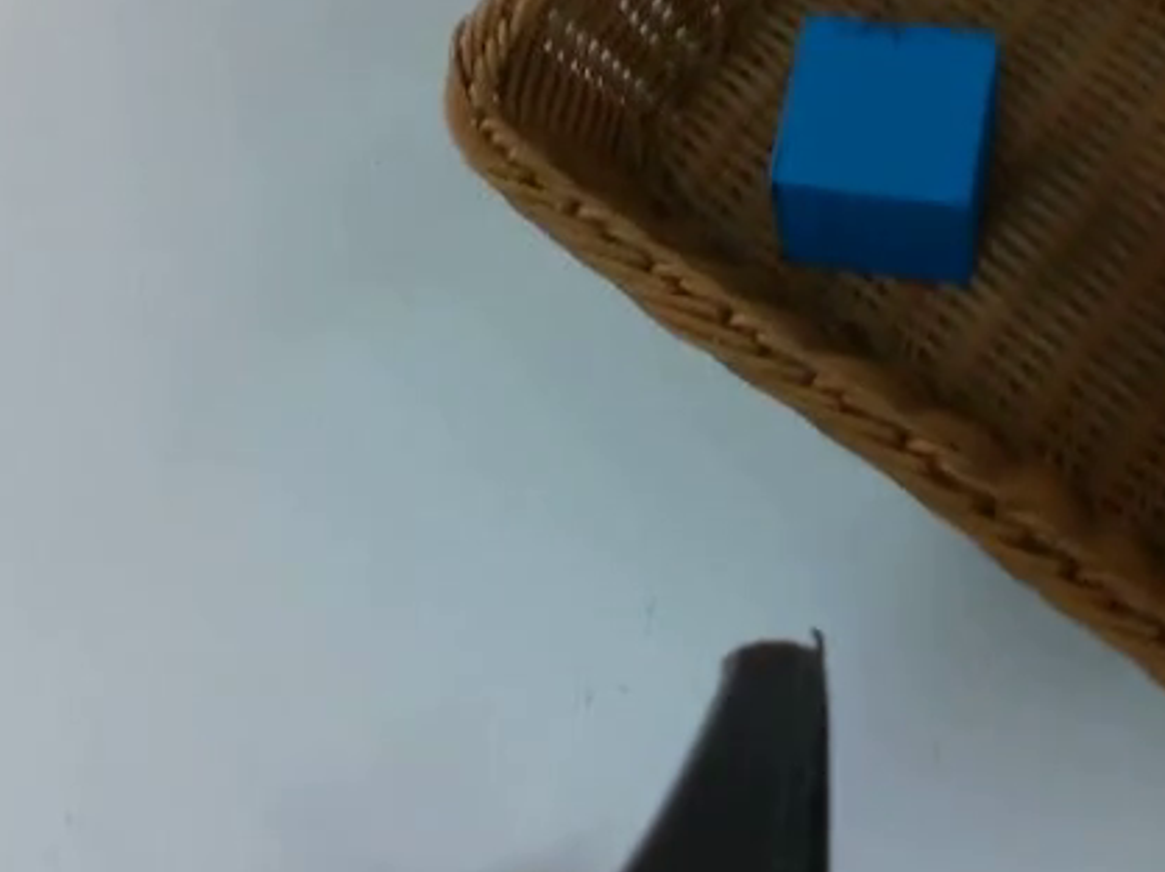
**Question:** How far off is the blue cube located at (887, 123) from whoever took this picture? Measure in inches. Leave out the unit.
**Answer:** 16.2

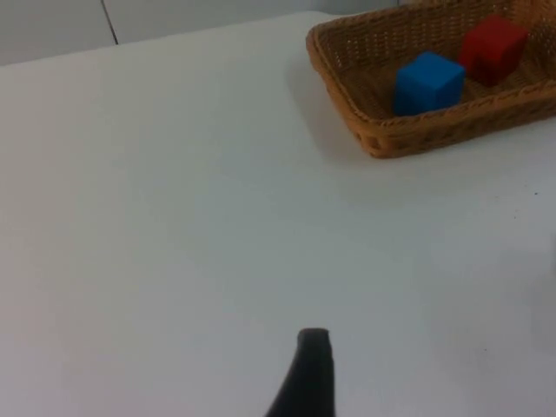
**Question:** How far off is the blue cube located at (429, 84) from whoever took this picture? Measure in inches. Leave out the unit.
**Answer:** 20.5

